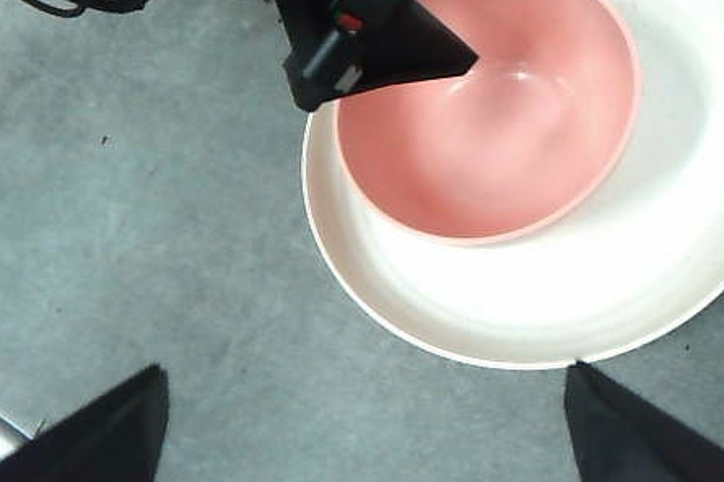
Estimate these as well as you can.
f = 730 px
What forward advance puts the fingertips level with the white plate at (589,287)?
The axial distance from the jaws to the white plate is 16.6 centimeters.
What forward advance puts the fingertips level with the bowl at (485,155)?
The axial distance from the jaws to the bowl is 22.0 centimeters.
Q: lateral offset of the white plate from the end effector's fingertips.
The side offset from the fingertips to the white plate works out to 9.1 centimeters to the right.
Relative to the hand, does the bowl fall on the left or right?
Aligning the TCP with the bowl requires a shift to the right.
